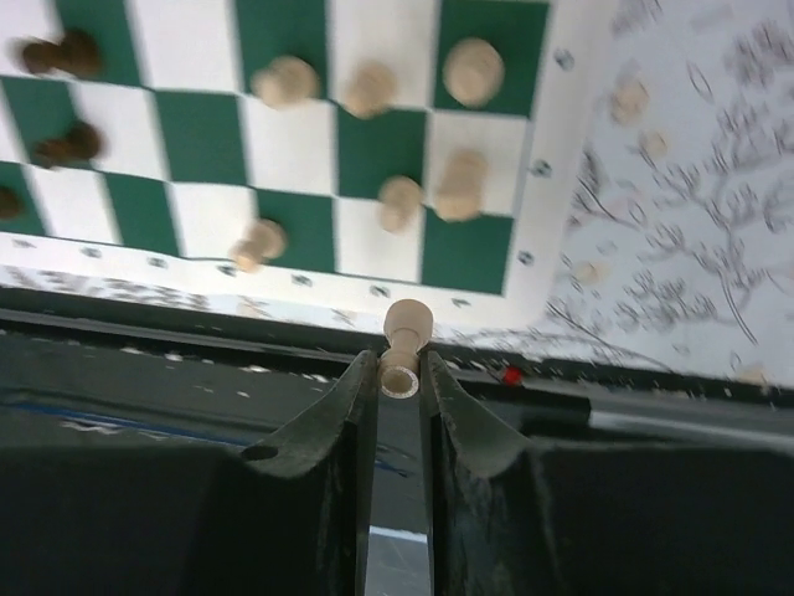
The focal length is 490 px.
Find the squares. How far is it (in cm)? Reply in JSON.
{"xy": [199, 130], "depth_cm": 19.7}
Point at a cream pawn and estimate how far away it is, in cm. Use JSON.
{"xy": [403, 327], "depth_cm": 15.4}
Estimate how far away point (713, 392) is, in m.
0.23
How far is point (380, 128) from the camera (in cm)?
18.5
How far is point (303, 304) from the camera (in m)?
0.24
